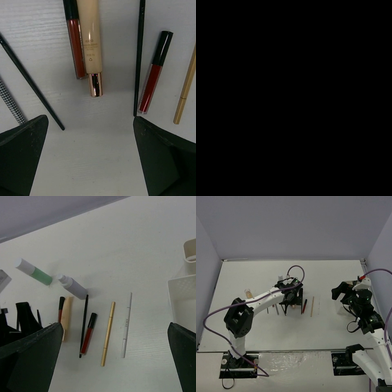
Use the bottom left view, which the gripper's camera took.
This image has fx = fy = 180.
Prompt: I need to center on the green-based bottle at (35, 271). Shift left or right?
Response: Left.

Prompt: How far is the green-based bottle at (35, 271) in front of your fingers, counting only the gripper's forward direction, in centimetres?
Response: ~29.9 cm.

